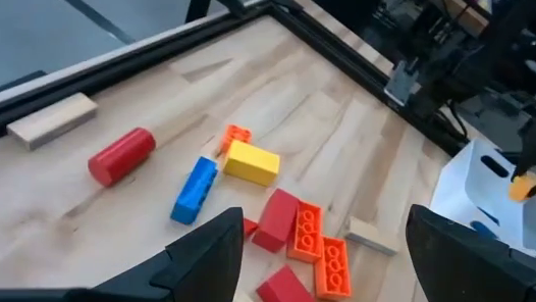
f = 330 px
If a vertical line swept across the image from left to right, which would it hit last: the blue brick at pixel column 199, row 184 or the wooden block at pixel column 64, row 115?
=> the blue brick
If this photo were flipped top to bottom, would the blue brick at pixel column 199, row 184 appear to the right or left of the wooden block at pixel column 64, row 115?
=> right
